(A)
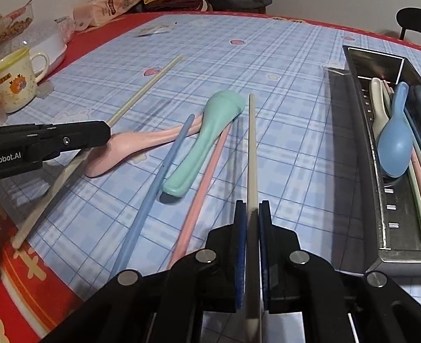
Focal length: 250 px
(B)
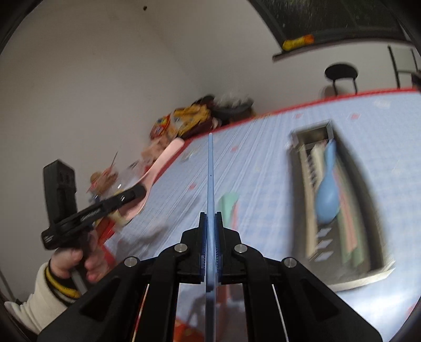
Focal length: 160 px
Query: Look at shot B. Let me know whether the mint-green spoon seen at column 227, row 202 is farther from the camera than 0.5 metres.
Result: No
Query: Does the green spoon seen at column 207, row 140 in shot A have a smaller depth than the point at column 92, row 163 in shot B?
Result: Yes
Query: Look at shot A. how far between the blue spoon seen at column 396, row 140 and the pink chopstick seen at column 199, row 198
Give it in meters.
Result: 0.163 metres
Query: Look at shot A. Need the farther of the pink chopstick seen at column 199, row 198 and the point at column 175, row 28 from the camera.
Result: The point at column 175, row 28
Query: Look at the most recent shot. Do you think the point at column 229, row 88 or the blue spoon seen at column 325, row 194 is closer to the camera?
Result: The blue spoon seen at column 325, row 194
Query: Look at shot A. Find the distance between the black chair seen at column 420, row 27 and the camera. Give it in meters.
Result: 0.652 metres
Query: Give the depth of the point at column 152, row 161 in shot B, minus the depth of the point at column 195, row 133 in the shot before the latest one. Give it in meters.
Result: 0.621 metres
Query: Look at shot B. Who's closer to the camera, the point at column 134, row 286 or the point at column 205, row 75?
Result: The point at column 134, row 286
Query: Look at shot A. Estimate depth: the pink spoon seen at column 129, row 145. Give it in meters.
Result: 0.212 metres
